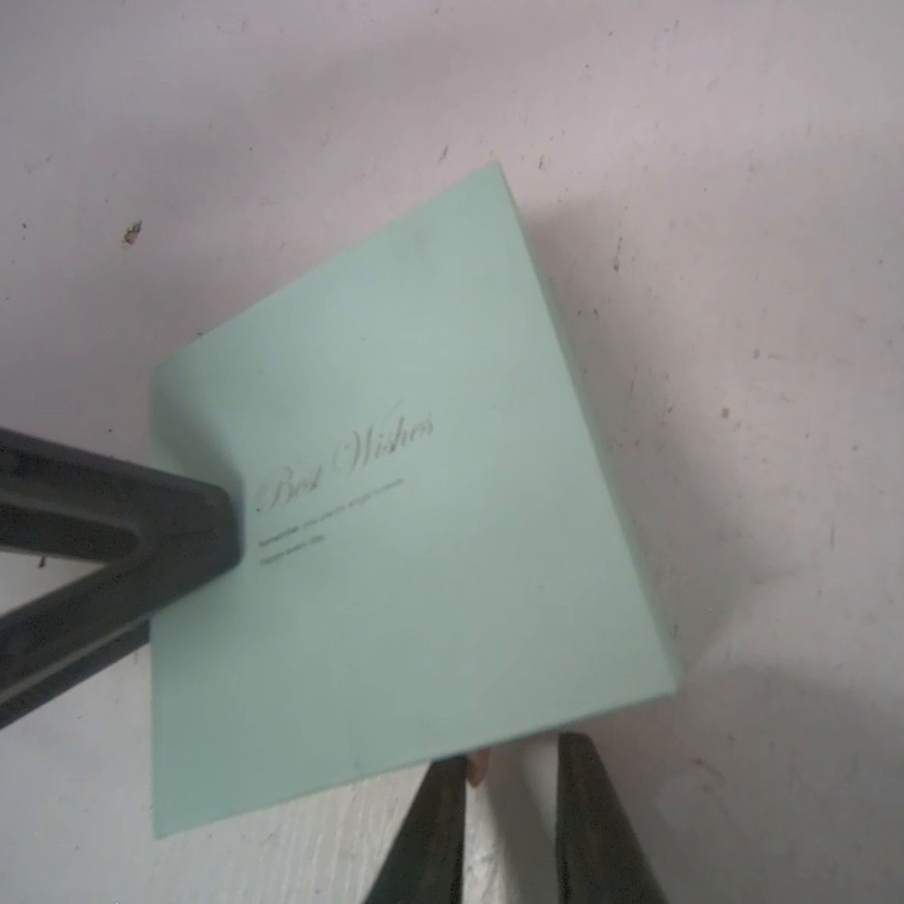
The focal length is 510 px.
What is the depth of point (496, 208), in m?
0.10
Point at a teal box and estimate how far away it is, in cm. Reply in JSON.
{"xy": [430, 616], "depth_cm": 8.3}
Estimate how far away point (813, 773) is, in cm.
8.3
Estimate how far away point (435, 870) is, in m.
0.06
